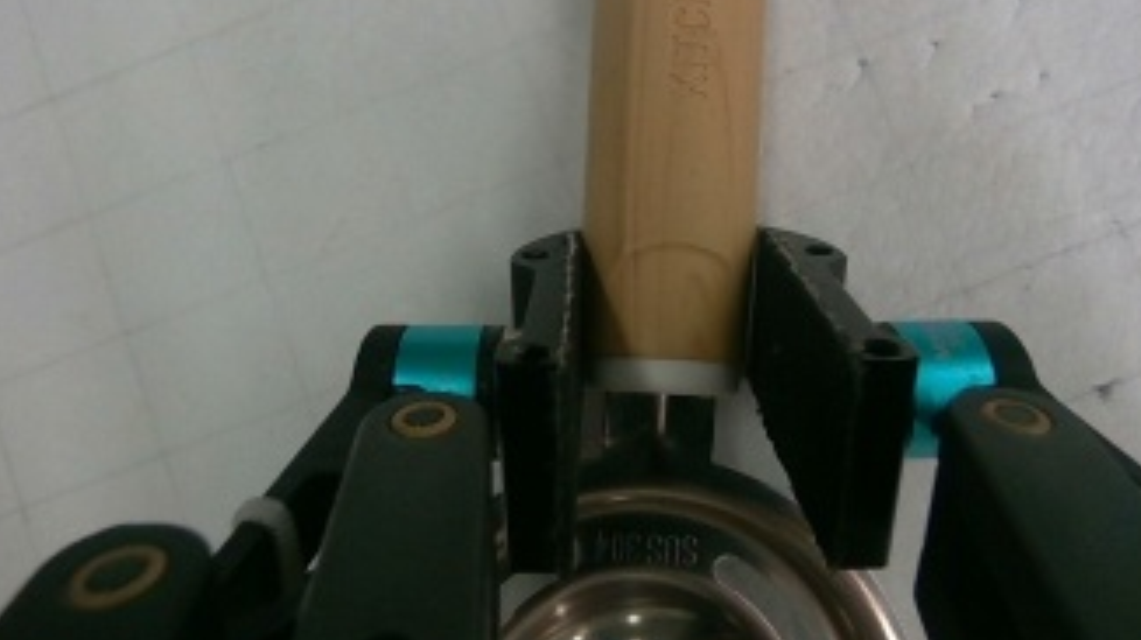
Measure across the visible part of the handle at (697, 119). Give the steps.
Physical span ≈ 1.9 cm
Edge pixels: (590, 115), (758, 122)
Span in the image = √((758 - 590)² + (122 - 115)²) = 168 px
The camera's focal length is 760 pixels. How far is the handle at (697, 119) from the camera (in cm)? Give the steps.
Distance from the camera = focal length × physical span / span in the image = 760 × 1.9 / 168 = 8.6 cm
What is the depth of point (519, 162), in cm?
11.3
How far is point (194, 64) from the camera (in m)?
0.118
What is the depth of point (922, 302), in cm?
10.7
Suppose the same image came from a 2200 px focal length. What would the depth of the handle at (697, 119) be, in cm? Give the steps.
Distance from the camera = focal length × physical span / span in the image = 2200 × 1.9 / 168 = 24.9 cm
